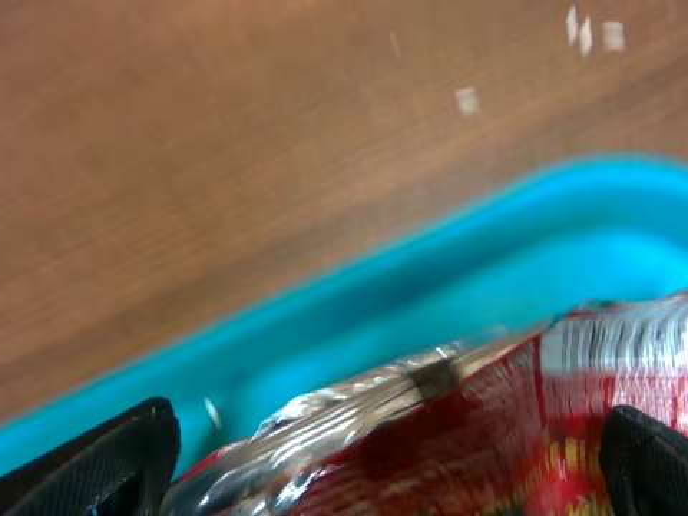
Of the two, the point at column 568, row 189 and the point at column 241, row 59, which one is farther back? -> The point at column 241, row 59.
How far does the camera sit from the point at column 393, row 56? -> 0.163 metres.
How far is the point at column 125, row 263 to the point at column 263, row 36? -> 0.096 metres.
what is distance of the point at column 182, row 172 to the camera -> 0.169 metres.
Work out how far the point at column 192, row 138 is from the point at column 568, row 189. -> 0.128 metres.
